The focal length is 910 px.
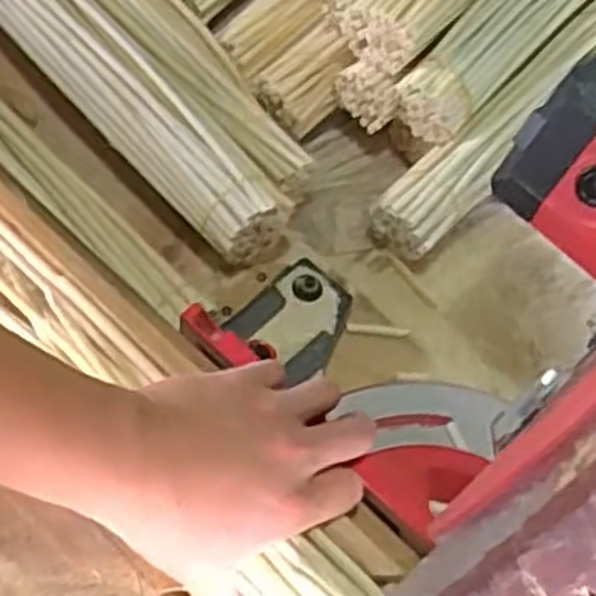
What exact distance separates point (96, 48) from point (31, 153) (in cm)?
9.2

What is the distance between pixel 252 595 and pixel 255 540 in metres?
0.040

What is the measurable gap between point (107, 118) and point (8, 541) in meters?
0.314

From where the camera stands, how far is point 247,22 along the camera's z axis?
0.748 meters

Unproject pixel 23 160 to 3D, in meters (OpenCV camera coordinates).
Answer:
(-0.203, -0.102, 0.659)

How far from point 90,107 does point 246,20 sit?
0.167 metres

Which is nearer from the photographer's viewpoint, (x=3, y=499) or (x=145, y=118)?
(x=3, y=499)

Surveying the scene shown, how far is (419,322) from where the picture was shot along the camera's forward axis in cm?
70.7

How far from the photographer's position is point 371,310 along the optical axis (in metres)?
0.689

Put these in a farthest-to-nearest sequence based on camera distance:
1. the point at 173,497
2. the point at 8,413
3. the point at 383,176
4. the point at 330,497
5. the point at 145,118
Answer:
the point at 383,176 > the point at 145,118 > the point at 330,497 > the point at 173,497 > the point at 8,413

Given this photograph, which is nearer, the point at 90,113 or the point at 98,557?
the point at 98,557

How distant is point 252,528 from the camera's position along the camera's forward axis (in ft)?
1.392

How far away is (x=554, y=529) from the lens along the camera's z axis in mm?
211

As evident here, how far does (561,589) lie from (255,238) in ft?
1.449

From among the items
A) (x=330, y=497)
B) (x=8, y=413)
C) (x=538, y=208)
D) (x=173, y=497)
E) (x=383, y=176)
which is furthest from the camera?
(x=383, y=176)

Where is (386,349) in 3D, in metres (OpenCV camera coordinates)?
(0.063, 0.038, 0.669)

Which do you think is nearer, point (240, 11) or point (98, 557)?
point (98, 557)

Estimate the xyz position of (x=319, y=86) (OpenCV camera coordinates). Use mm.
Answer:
(16, -168, 726)

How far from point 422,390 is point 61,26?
1.241ft

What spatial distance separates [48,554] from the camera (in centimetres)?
47.8

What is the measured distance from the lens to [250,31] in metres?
0.744

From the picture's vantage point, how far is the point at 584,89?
1.540ft

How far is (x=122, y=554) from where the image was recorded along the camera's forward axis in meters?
0.484
